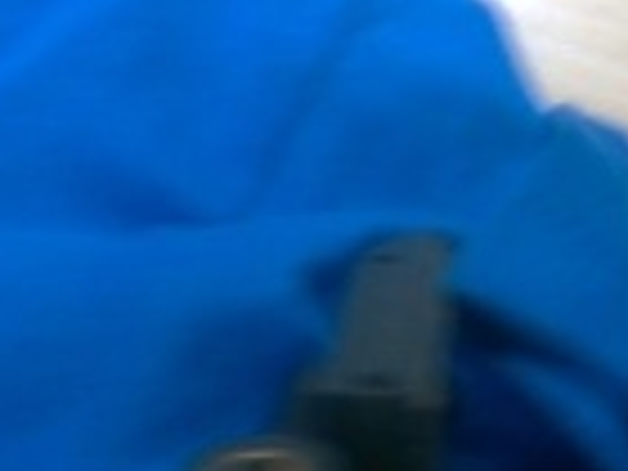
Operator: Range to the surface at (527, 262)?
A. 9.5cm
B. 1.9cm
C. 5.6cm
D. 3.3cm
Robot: A.
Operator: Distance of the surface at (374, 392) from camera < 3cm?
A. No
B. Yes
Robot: A.
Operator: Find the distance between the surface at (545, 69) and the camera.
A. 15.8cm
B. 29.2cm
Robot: A.
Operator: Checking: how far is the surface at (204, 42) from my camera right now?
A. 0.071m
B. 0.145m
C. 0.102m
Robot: B.
